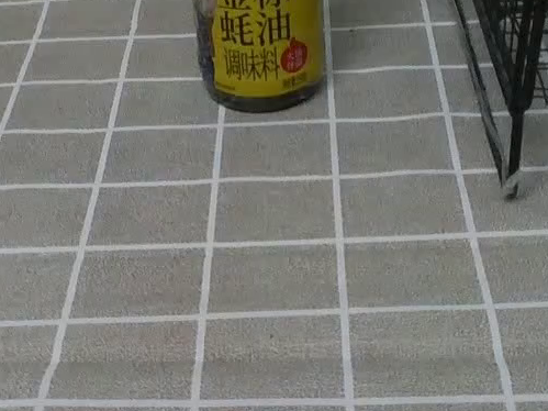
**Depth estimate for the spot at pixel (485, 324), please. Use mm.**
332 millimetres.

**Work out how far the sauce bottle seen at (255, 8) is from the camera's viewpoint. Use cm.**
Somewhere near 41.1 centimetres.

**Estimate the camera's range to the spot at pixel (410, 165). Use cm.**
About 40.4 centimetres from the camera.

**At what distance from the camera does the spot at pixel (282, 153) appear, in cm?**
41.4 centimetres from the camera.

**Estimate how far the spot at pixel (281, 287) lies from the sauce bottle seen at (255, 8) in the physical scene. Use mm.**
I get 125 millimetres.

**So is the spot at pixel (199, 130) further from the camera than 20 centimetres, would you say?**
yes

